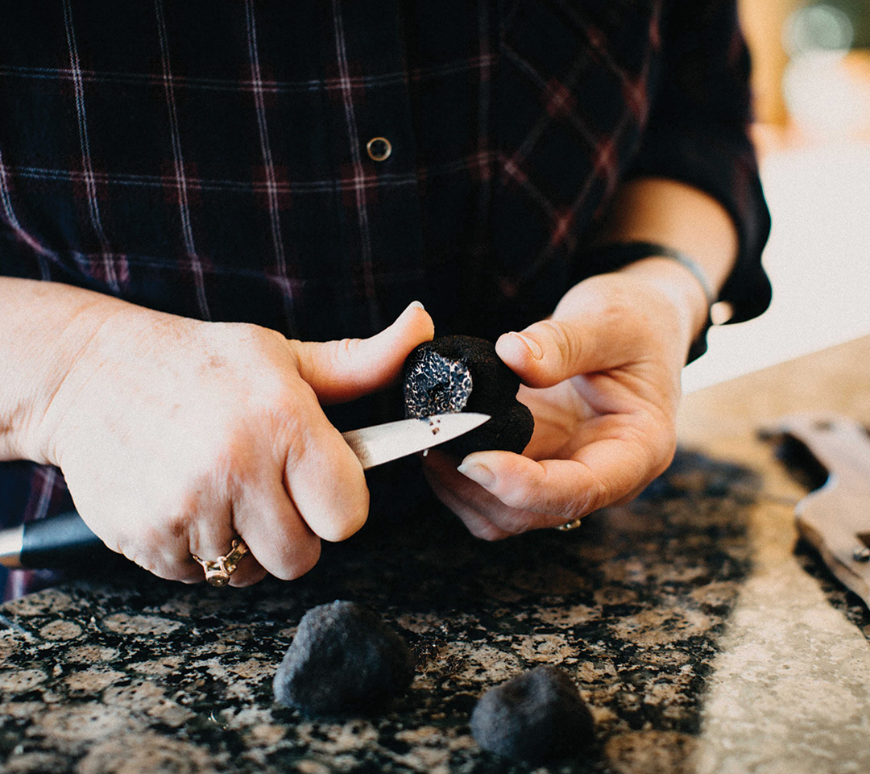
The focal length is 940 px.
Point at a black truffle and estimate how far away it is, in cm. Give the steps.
Position in the image: (341, 663)
Opposite edges: (275, 676), (408, 651)
Span in the image = √((408 - 275)² + (676 - 651)²) = 135 px
Physical span ≈ 4.1 cm
Distance from the camera = focal length × physical span / span in the image = 940 × 4.1 / 135 = 28.5 cm
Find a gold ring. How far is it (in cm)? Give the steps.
Position in the image: (223, 563)
Opposite edges: (205, 579), (246, 545)
Span in the image = √((246 - 205)² + (579 - 545)²) = 53 px
Physical span ≈ 1.8 cm
Distance from the camera = focal length × physical span / span in the image = 940 × 1.8 / 53 = 31.9 cm
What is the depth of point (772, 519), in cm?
41.0
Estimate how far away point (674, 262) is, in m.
0.448
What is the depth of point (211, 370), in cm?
30.9
